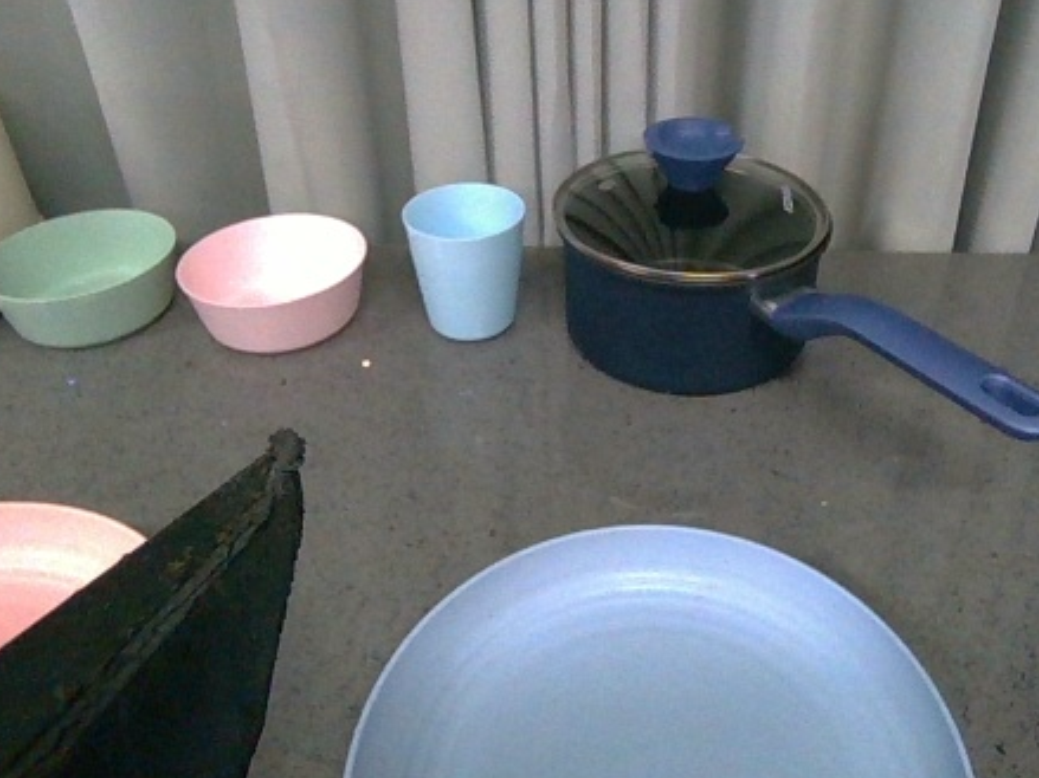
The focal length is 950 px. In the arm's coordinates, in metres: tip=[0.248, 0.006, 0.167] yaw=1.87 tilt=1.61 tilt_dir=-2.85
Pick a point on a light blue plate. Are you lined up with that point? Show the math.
Light blue plate: pixel (654, 682)
Spot straight below the gripper: below the image
Error right in the image: about 0.004 m
Error up in the image: about 0.180 m
Image right, in the arm's axes = (cos(yaw), sin(yaw)) = (cos(1.87), sin(1.87)) = (-0.295, 0.956)
Image up, in the arm's axes = (-sin(yaw), cos(yaw)) = (-0.956, -0.295)
Move = error right * image right + error up * image up = 0.004 * (-0.295, 0.956) + 0.180 * (-0.956, -0.295) = (-0.173, -0.049) m
Target = tip + move = (0.248, 0.006) + (-0.173, -0.049) = (0.075, -0.043) m
Distance to move = sqrt((-0.173)^2 + (-0.049)^2) = 0.180 m
Lined up (within 0.02 m)? 0.180 >= 0.02, so no
